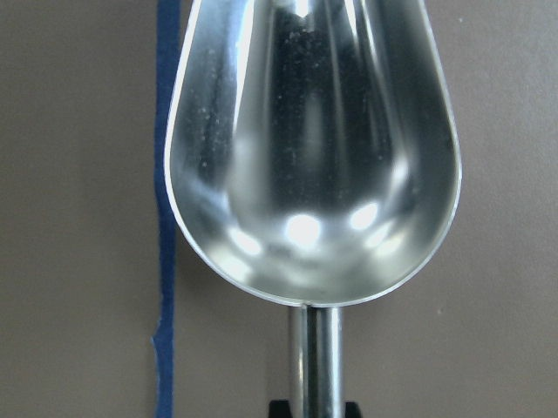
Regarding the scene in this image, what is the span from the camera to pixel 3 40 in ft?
0.550

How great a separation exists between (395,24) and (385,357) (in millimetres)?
142

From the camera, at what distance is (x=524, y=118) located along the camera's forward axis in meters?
0.179

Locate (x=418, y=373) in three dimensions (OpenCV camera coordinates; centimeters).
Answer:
(6.3, 7.5, 18.3)

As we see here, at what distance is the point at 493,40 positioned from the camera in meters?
0.177

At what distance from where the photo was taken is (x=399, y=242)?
15.0cm

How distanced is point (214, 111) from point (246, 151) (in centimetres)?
1.9

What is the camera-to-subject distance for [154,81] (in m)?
0.171

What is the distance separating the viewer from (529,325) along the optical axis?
184 millimetres

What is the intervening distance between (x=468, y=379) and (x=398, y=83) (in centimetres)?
13.6

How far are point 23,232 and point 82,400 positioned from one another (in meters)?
0.078

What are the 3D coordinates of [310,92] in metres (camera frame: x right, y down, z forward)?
(0.012, -0.046, 0.162)

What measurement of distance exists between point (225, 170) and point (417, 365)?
123 mm

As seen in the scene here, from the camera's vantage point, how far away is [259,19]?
15.7 cm

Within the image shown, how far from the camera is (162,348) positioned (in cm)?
17.7

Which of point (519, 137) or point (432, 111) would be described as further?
point (519, 137)

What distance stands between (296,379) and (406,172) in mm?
89

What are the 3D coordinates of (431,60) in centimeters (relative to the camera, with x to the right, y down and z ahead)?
(6.0, -5.9, 16.1)

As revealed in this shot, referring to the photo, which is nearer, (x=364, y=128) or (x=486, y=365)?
(x=364, y=128)

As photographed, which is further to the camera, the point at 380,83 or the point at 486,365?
the point at 486,365

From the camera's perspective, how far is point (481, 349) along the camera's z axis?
184 millimetres
